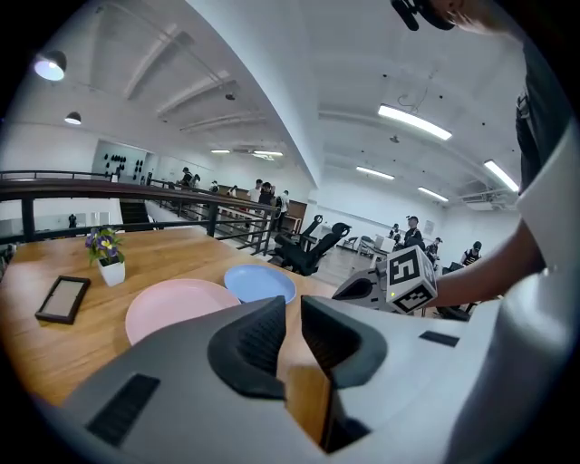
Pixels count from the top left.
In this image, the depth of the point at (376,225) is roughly 476.6 cm.
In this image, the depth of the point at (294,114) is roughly 177.1 cm.
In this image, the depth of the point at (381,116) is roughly 196.9 cm.
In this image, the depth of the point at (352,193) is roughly 496.1 cm.
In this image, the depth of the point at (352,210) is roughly 500.2 cm.
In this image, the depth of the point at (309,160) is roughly 313.2 cm.
